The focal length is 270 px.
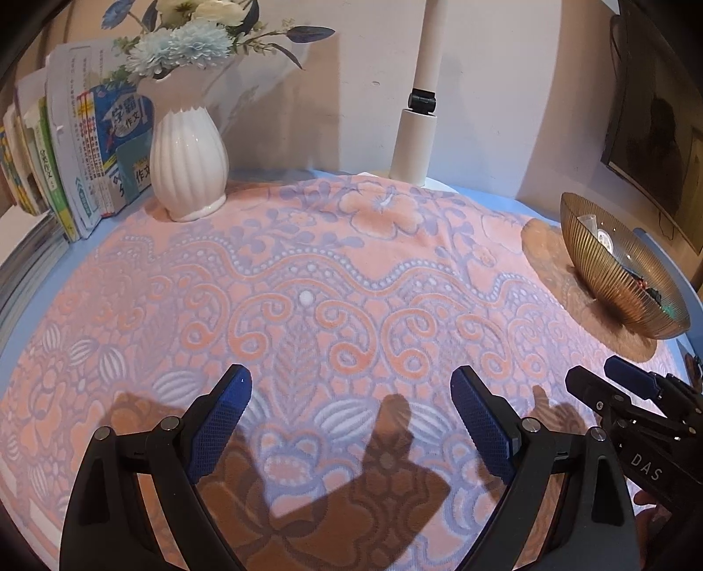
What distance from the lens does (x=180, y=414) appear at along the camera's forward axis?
115 millimetres

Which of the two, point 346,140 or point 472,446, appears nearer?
point 472,446

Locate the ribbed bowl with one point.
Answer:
(615,280)

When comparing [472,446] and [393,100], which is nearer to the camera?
[472,446]

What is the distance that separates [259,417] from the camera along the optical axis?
12.4 centimetres

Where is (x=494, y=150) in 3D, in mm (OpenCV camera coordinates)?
(246, -242, 362)

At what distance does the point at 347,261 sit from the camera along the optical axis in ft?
0.72

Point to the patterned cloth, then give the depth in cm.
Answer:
(307, 272), 20.5 cm

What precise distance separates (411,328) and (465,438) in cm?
8.0

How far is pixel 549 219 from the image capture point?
40.1 centimetres

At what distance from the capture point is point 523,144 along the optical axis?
34.5 centimetres

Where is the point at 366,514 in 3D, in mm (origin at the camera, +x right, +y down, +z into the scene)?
(8, 101, 93)

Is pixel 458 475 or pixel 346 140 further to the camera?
pixel 346 140

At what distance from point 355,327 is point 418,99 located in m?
0.28

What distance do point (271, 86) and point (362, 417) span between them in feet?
1.39

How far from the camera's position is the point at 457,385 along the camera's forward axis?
0.336 feet

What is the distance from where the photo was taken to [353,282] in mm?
203

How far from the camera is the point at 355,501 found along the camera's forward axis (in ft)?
0.32

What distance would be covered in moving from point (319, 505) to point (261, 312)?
0.406ft
